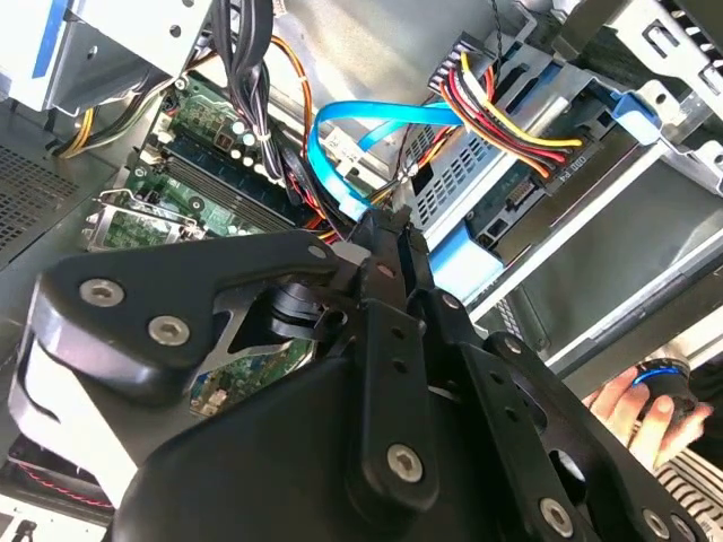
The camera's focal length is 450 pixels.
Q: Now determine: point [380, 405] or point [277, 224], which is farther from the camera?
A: point [277, 224]
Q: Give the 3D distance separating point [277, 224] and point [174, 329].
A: 10.4 inches
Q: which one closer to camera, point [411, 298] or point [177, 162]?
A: point [411, 298]
